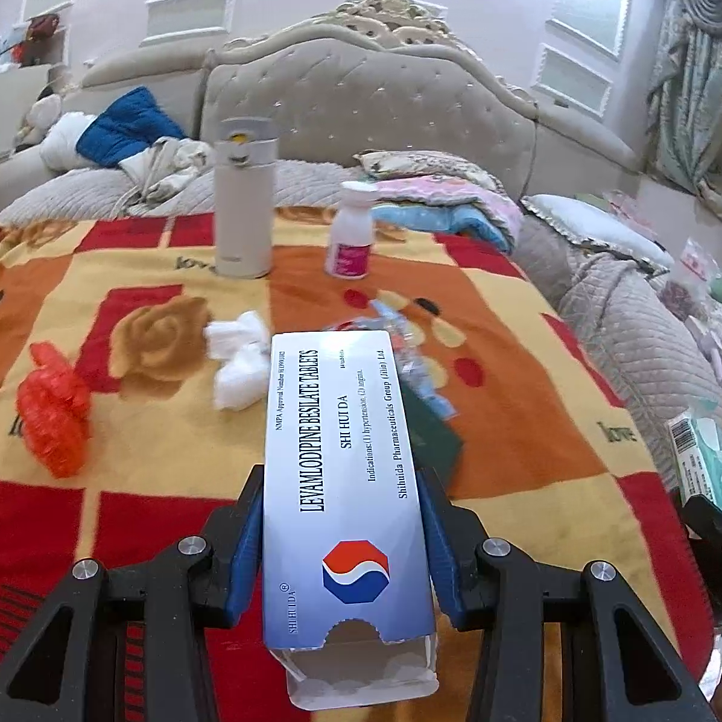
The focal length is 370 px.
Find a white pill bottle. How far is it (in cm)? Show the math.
Position in the image: (352, 233)
Endpoints: (330, 226), (374, 233)
Apparent size = √((374 − 330)² + (233 − 226)²) = 45 px
True size ≈ 4.8 cm
Depth = focal length × true size ÷ apparent size = 370 × 4.8 ÷ 45 = 39.5 cm
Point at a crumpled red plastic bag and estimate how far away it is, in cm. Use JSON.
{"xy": [53, 411], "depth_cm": 17.2}
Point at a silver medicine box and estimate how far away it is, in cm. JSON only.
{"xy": [343, 477], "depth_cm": 10.7}
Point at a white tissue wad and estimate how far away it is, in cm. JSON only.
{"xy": [237, 368], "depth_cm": 23.6}
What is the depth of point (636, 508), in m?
0.223
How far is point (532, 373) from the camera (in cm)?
32.6
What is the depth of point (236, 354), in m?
0.244
